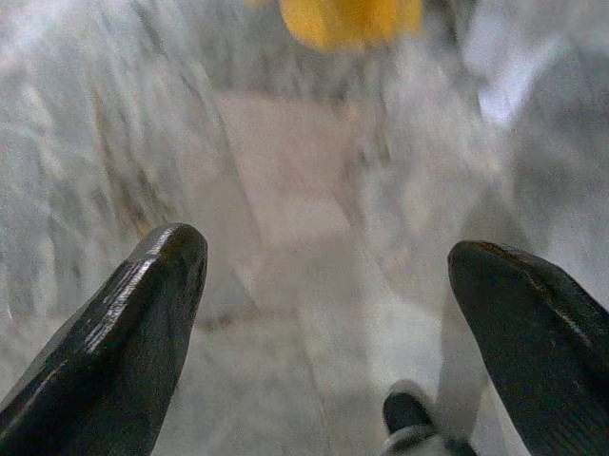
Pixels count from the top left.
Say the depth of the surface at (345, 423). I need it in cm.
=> 64.0cm
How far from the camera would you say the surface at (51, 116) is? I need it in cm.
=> 102.3cm
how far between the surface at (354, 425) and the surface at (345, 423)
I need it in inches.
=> 0.6in
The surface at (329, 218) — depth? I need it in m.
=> 0.734m
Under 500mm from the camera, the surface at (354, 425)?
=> no
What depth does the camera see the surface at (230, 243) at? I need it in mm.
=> 778mm
